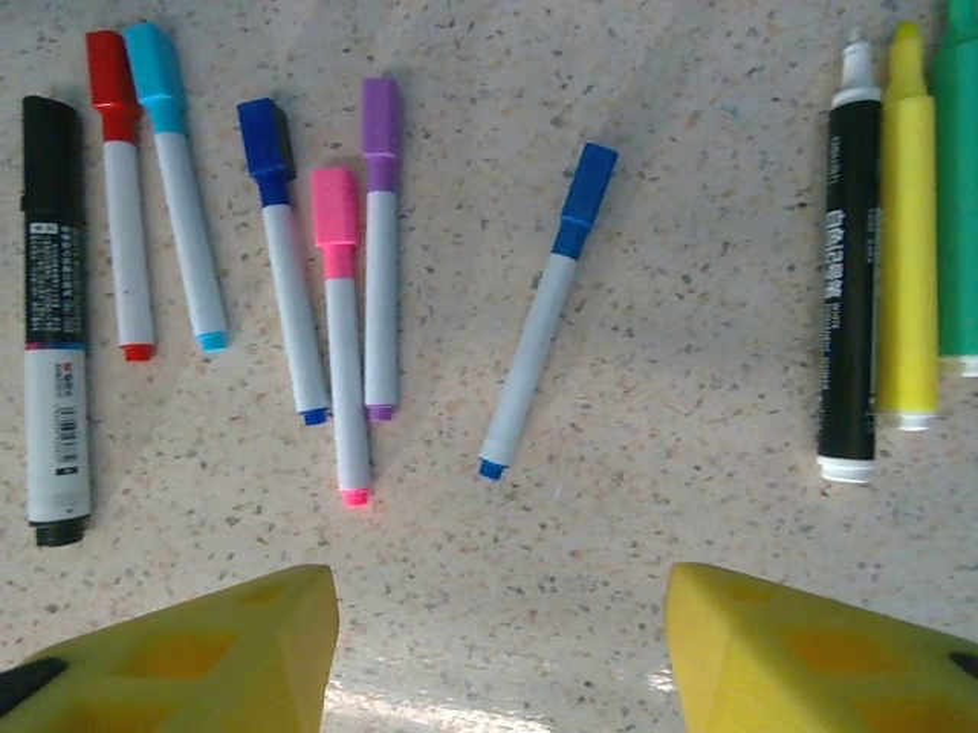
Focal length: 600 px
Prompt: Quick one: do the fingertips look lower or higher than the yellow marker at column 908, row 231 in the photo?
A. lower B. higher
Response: A. lower

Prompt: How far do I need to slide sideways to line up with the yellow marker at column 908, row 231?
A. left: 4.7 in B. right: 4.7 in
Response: B. right: 4.7 in

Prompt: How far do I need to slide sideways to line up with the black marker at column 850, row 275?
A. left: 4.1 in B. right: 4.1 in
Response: B. right: 4.1 in

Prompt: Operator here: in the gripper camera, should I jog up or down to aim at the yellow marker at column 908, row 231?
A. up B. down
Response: A. up

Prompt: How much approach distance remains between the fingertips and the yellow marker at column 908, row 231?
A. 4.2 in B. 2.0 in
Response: A. 4.2 in

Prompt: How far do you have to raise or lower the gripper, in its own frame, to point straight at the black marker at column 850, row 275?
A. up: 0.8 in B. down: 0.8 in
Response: A. up: 0.8 in

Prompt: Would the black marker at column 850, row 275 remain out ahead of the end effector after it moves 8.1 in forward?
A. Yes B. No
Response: B. No

